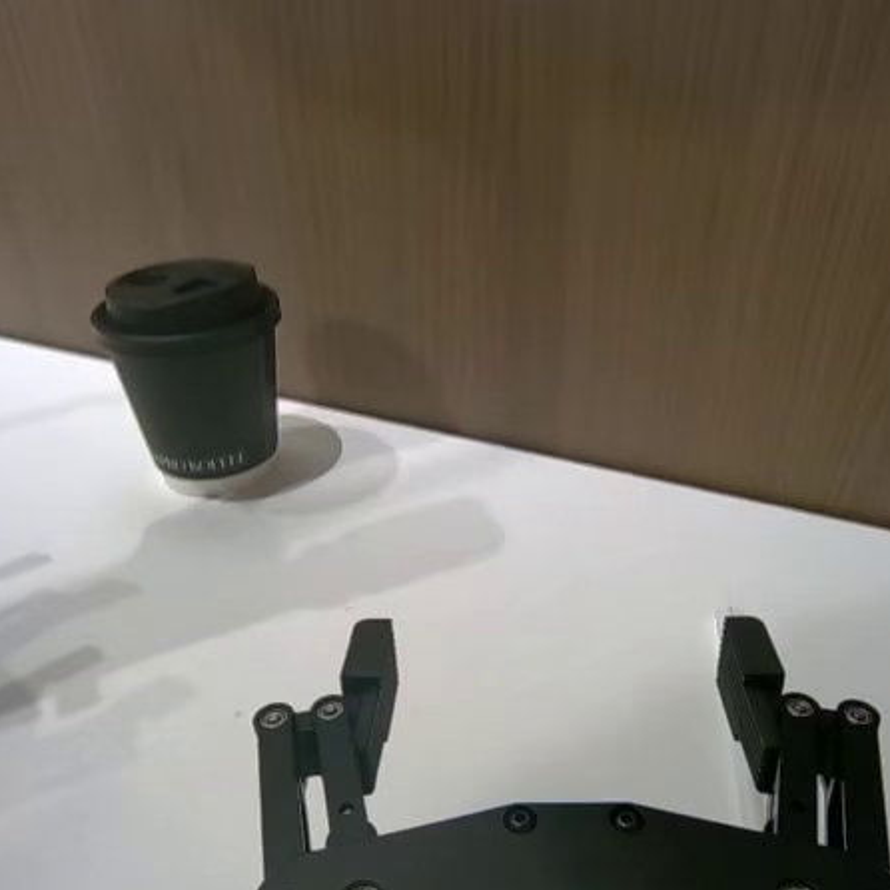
Query: Am I right that the cup seen at (188, 324) is wider than 30 mm? Return JSON.
Result: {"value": true}
Query: Determine the length of the cup seen at (188, 324). Give it in mm. Return JSON.
Result: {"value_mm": 117}
Query: Along the viewing direction, how far away is the cup seen at (188, 324) (mm)? Return JSON.
Result: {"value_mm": 364}
